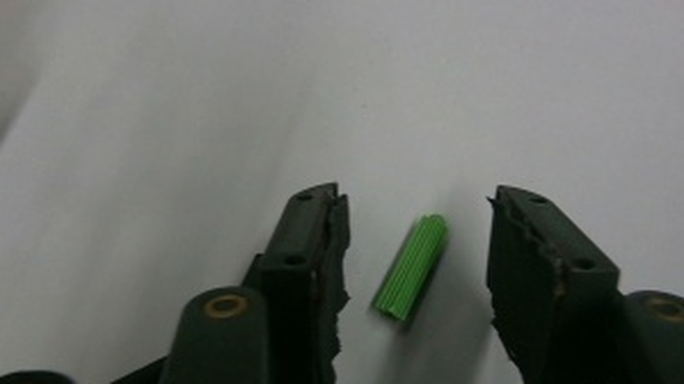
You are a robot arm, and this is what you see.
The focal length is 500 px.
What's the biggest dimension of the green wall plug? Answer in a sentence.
It comes to about 26 mm.

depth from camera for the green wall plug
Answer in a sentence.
The green wall plug sits about 111 mm away.

